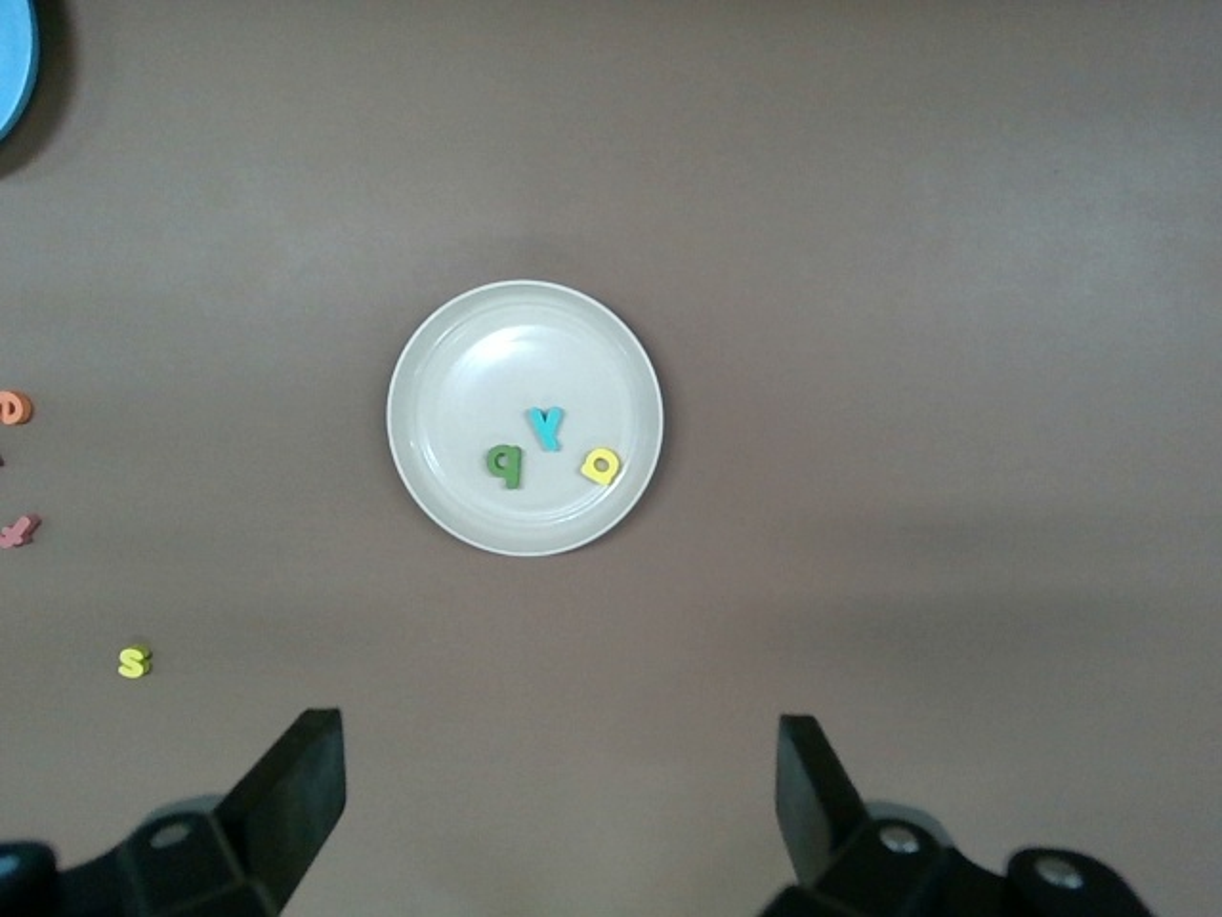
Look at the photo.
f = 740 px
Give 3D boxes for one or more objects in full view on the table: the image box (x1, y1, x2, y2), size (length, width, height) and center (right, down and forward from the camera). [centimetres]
1. white plate: [388, 281, 663, 556], [19.5, 19.4, 1.9], [-6.2, -2.8, 54.7] cm

